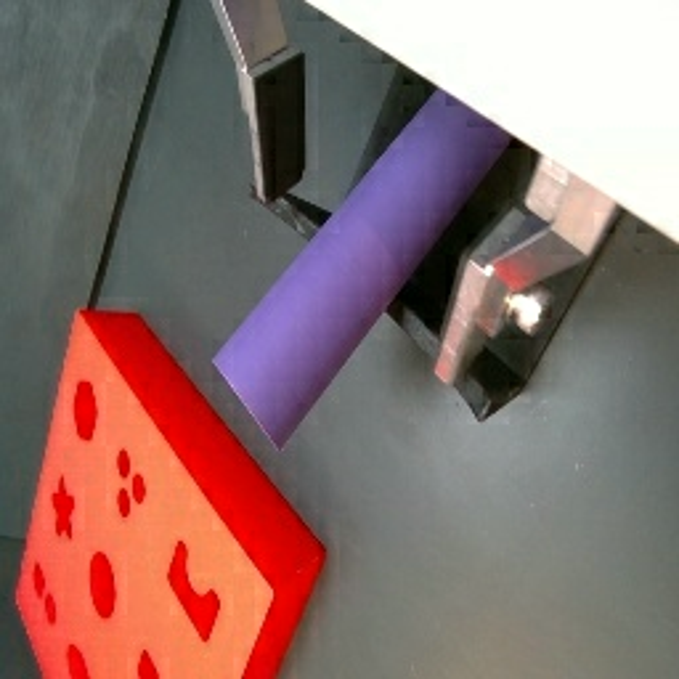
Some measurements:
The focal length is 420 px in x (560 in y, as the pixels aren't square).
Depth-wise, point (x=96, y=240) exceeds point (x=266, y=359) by 24 cm.
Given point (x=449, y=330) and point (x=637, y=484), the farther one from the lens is point (x=637, y=484).
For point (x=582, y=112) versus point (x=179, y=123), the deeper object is point (x=179, y=123).
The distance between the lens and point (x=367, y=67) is 23 cm.
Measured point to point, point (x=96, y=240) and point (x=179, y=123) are 12 cm apart.
